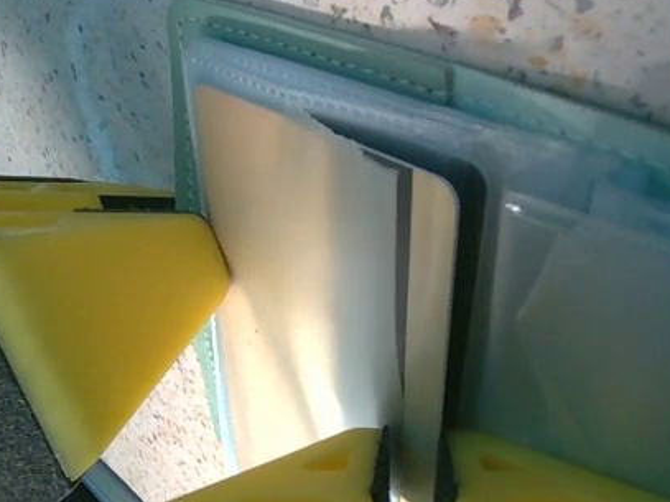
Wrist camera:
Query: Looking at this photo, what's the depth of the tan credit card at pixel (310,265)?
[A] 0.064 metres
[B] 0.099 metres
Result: B
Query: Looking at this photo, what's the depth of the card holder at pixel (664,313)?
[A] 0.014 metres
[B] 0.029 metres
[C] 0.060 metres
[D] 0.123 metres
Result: C
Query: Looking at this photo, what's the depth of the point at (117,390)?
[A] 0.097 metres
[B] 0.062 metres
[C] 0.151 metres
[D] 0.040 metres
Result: A
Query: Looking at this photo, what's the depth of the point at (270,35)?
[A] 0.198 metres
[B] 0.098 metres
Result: B
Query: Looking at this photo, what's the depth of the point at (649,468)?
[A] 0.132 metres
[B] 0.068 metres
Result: B
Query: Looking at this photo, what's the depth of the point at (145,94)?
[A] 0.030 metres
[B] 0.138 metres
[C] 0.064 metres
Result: B
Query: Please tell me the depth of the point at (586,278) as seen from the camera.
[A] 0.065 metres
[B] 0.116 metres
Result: A
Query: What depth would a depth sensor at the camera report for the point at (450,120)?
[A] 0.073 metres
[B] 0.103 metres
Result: A
